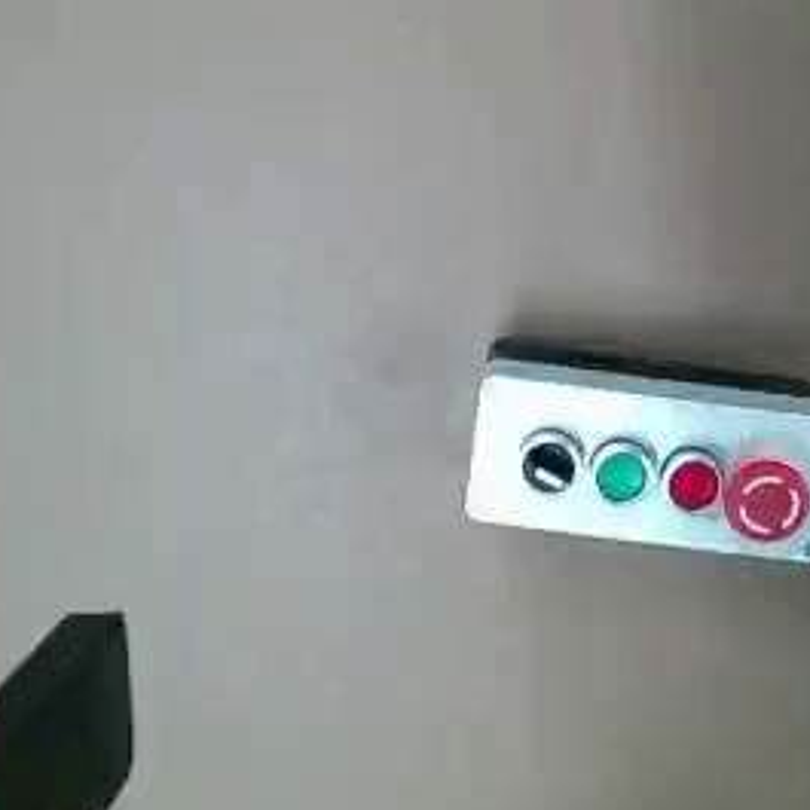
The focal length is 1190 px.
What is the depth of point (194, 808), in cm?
65.2
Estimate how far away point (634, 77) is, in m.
0.587
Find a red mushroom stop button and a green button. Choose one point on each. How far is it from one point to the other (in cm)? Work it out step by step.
Red mushroom stop button: at (765, 502), depth ≈ 53.4 cm
Green button: at (622, 472), depth ≈ 54.1 cm
Difference across the image ≈ 6.5 cm
Depth difference = 54.1 - 53.4 = 0.7 cm
Distance = sqrt(difference across the image^2 + depth difference^2) = sqrt(6.5^2 + 0.7^2) = 6.5 cm
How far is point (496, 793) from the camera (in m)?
0.652
